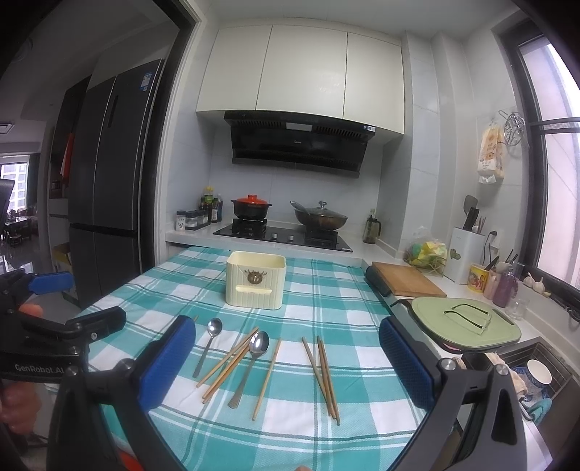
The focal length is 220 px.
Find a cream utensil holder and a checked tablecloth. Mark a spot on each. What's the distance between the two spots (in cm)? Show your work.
Cream utensil holder: pixel (256, 284), depth ≈ 57.9 cm
Checked tablecloth: pixel (326, 290), depth ≈ 77.3 cm
Difference in the image plane ≈ 22.6 cm
Depth difference = 77.3 - 57.9 = 19.4 cm
Distance = √(difference in the image plane² + depth difference²) = √(22.6² + 19.4²) = 29.8 cm
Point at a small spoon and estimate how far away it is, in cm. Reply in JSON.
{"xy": [207, 347], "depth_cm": 40.6}
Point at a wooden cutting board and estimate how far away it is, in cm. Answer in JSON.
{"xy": [405, 279], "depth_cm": 72.9}
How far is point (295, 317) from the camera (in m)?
0.579
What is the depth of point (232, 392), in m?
0.308
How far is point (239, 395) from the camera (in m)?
0.304
